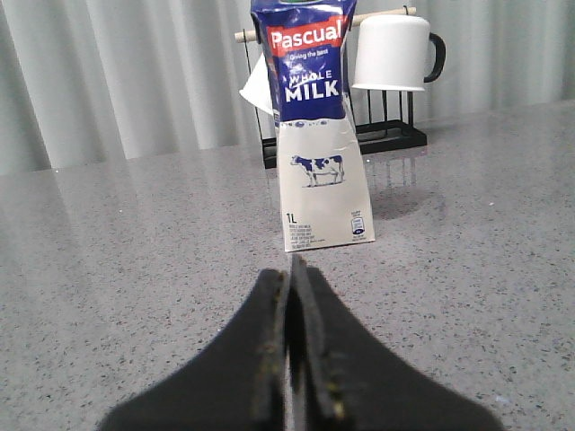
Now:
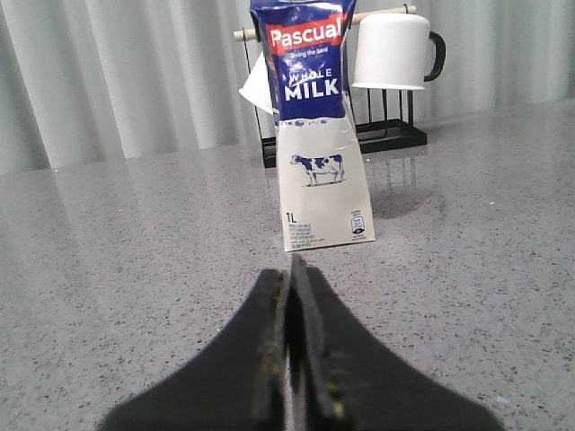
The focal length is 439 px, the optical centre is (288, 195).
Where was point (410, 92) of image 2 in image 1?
[410, 93]
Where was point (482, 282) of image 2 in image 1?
[482, 282]
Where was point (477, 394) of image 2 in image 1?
[476, 394]
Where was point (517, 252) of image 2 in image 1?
[516, 253]
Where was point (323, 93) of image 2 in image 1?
[323, 95]
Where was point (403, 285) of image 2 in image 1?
[403, 286]
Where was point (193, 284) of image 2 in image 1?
[194, 284]
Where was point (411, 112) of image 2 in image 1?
[410, 113]
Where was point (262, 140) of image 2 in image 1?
[263, 141]
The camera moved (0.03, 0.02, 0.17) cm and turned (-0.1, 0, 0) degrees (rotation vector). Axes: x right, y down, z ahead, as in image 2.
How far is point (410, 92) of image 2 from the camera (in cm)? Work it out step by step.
In image 1: (410, 93)
Lens distortion: small
Corrected for the turn = (410, 93) rotated by (0.1, 0, 0) degrees = (410, 92)
Parallax in x = 410 - 410 = 0 px, too small to triangulate
Depth ≈ 63.7 cm
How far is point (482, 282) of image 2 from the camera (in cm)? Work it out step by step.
In image 1: (482, 282)
Lens distortion: small
Corrected for the turn = (482, 282) rotated by (0.1, 0, 0) degrees = (482, 281)
Parallax in y = 281 - 282 = -1 px, too small to triangulate
Depth ≈ 28.7 cm
